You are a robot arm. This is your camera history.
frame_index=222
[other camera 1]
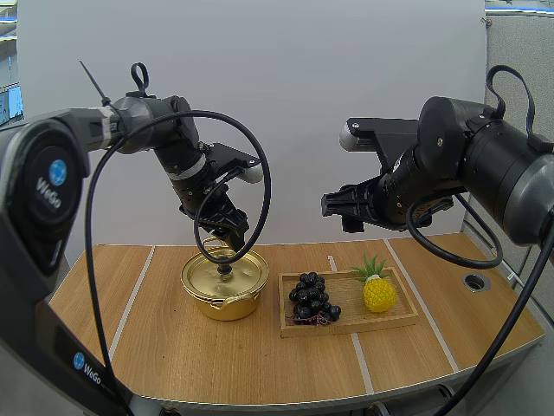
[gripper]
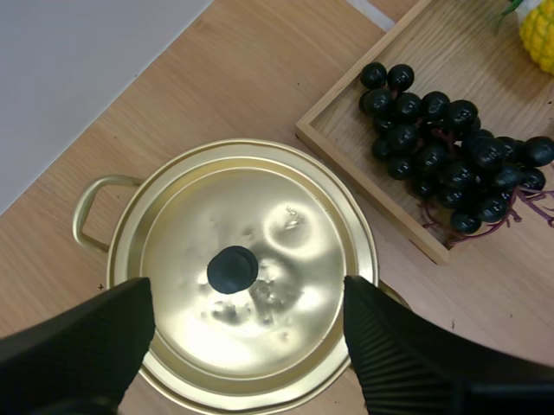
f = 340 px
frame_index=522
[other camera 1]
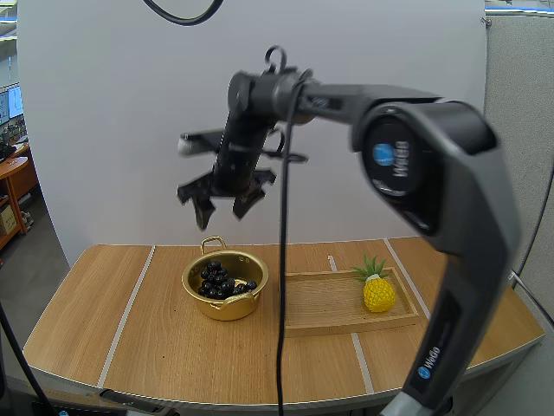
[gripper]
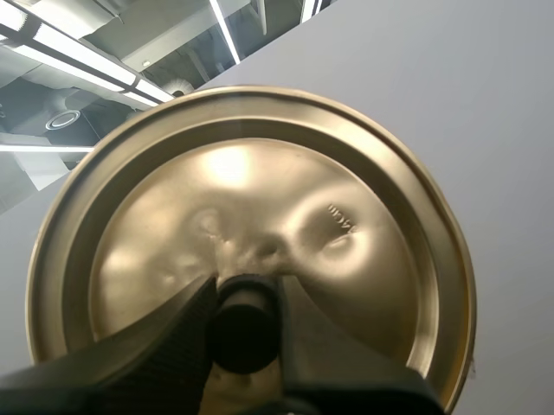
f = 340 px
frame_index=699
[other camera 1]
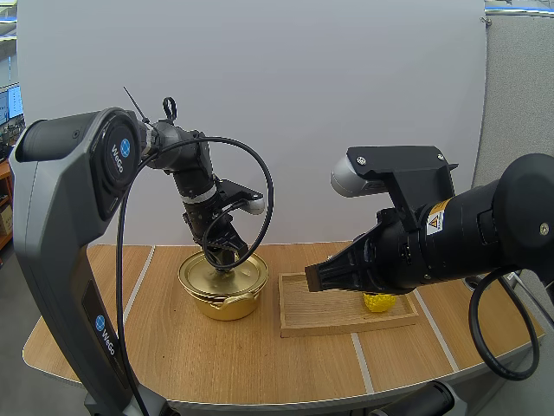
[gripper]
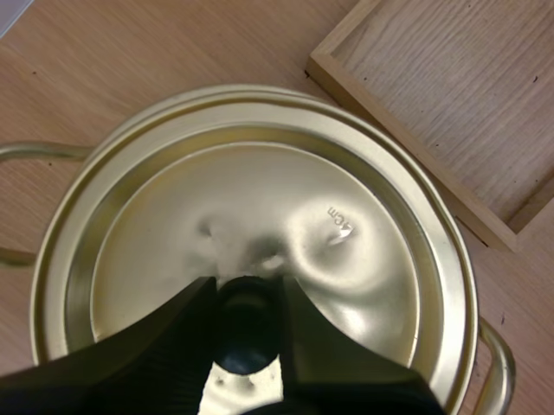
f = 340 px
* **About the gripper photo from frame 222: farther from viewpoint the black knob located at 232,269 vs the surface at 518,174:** The surface at 518,174
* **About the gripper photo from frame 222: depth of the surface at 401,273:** 27.0 cm
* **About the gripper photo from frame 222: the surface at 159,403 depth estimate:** 27.3 cm
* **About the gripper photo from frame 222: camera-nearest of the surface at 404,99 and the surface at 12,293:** The surface at 404,99
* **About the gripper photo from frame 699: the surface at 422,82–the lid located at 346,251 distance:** 12.0 cm
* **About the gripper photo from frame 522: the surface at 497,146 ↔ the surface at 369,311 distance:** 32.5 cm
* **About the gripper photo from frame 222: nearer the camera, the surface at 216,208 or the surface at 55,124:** The surface at 216,208
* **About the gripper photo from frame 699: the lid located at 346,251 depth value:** 14.1 cm
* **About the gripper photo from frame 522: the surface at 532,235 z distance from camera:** 38.1 cm
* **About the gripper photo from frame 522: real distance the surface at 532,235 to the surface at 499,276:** 6.0 cm
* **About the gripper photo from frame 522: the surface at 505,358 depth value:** 39.7 cm
